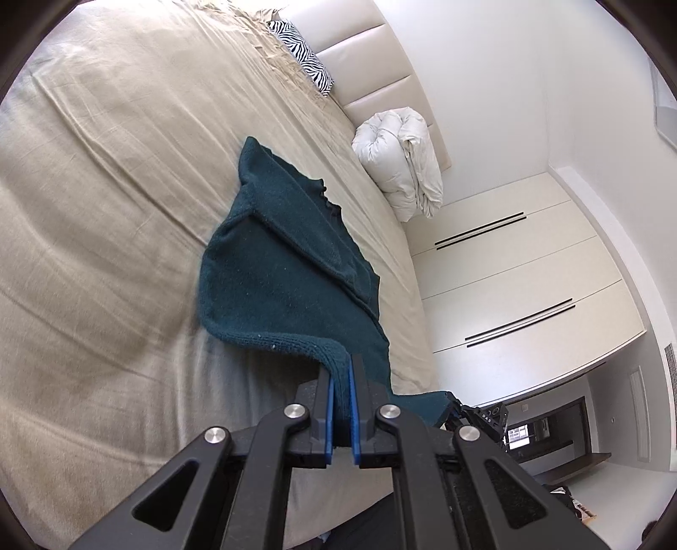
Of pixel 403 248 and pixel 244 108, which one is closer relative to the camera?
pixel 244 108

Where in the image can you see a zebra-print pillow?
[303, 55]

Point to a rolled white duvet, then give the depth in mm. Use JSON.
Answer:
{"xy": [402, 165], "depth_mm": 1294}

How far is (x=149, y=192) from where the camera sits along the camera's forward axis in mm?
178

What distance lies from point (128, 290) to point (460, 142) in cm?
251.4

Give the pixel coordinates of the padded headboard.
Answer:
(381,55)

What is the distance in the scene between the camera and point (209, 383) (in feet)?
0.625

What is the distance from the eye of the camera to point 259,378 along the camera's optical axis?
9.67 inches

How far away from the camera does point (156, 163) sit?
18.7 cm

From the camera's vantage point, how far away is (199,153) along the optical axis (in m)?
0.247

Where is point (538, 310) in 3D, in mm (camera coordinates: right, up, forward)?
(1554, -147, 1591)

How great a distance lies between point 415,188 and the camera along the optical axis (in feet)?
4.662

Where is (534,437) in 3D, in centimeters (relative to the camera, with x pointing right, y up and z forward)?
(288.2, -214.5, 255.1)

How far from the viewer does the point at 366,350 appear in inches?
19.57

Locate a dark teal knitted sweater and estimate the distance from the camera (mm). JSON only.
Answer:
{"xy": [279, 271], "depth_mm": 333}

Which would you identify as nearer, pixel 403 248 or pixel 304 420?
pixel 304 420

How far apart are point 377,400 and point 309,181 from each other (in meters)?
0.483

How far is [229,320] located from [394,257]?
95.1 centimetres

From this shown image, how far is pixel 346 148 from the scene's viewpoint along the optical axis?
3.702 ft

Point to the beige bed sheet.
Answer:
(106,212)

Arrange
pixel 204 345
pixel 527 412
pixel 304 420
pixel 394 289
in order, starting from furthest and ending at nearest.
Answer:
pixel 527 412, pixel 394 289, pixel 204 345, pixel 304 420

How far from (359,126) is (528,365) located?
210.2cm
